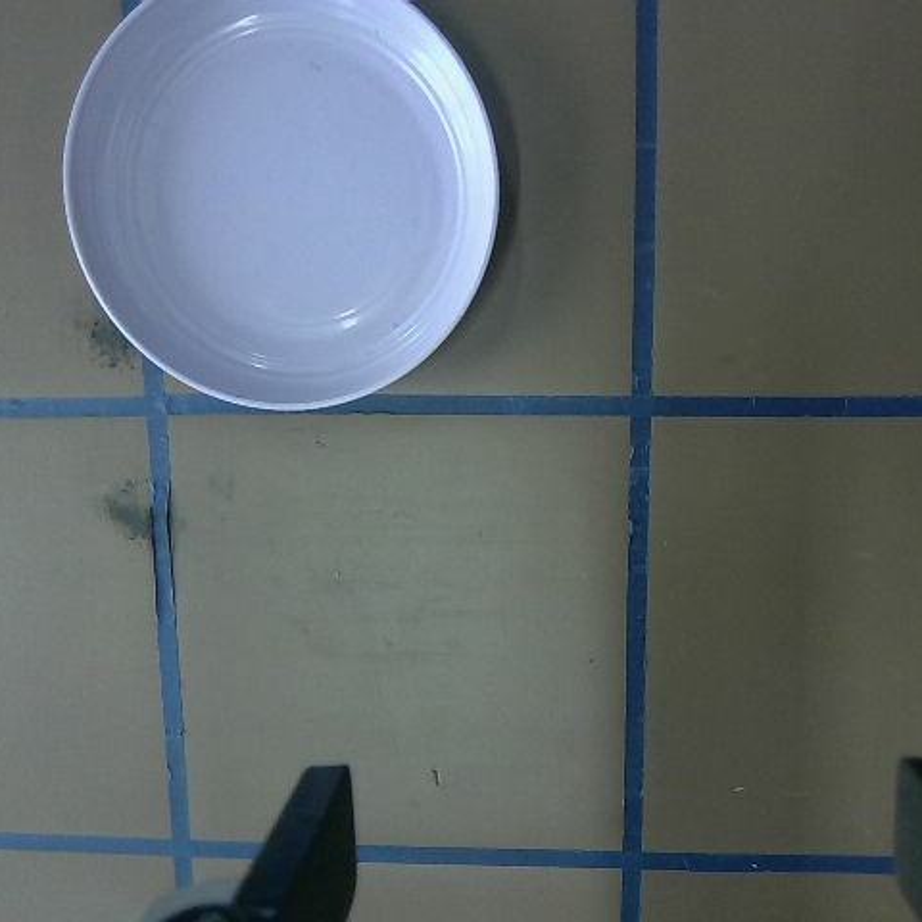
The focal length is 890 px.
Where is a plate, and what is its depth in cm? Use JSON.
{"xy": [279, 202], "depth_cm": 42.2}
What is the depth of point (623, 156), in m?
0.41
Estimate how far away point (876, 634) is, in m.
0.44
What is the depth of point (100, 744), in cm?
46.9
